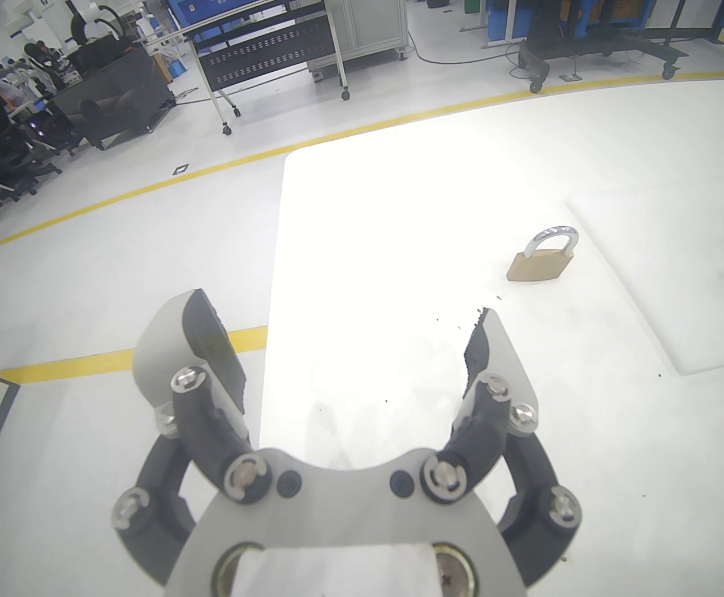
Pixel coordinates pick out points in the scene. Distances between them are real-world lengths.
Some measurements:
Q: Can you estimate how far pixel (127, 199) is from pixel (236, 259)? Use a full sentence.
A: The straight-line distance between pixel (236, 259) and pixel (127, 199) is 153 cm.
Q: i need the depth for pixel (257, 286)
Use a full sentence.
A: The camera sees pixel (257, 286) at a depth of 125 cm.
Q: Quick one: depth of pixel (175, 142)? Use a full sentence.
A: The range from the camera to pixel (175, 142) is 257 cm.
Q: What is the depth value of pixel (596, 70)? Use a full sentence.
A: Pixel (596, 70) is at a depth of 177 cm.
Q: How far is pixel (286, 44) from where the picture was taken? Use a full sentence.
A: From the lens, pixel (286, 44) is about 195 cm away.
